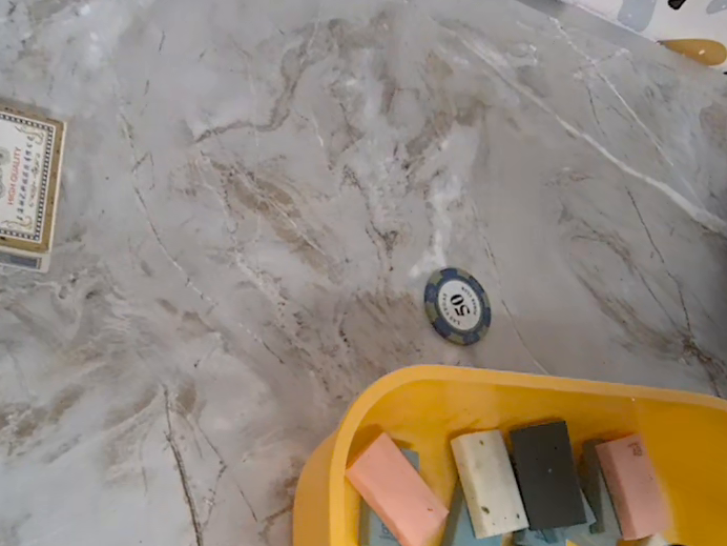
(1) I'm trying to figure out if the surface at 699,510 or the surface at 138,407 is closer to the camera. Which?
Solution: surface at 138,407
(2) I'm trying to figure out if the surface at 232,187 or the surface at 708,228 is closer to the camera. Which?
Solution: surface at 232,187
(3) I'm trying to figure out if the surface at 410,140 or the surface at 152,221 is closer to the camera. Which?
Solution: surface at 152,221
